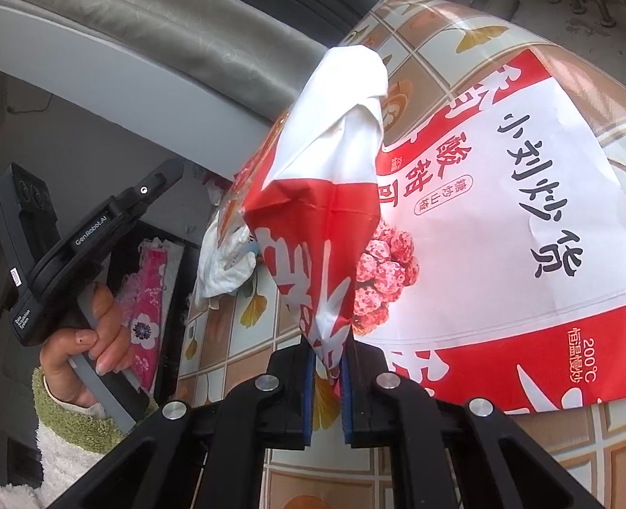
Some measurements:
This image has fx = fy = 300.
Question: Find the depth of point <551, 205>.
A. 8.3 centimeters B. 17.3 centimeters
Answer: A

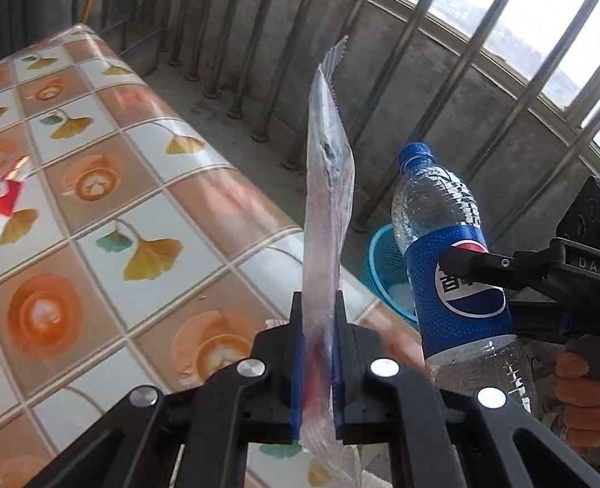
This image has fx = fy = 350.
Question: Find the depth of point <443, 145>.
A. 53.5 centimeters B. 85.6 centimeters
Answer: B

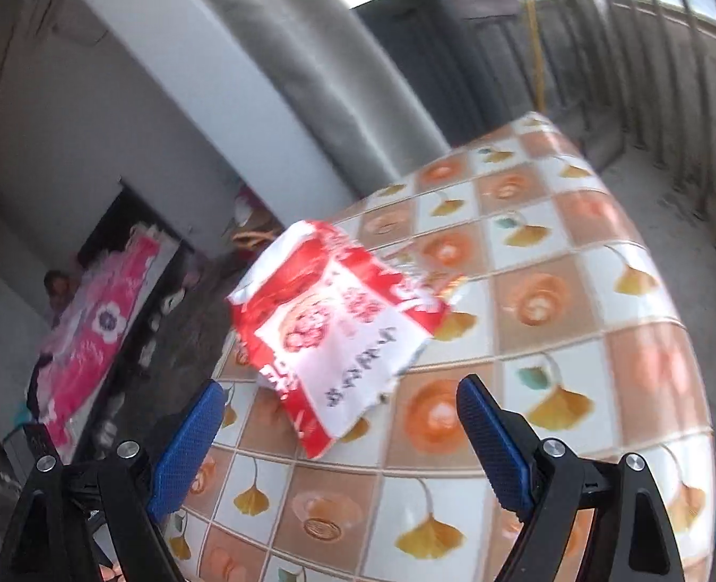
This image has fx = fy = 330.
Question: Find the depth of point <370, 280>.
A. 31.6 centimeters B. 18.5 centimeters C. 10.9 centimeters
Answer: A

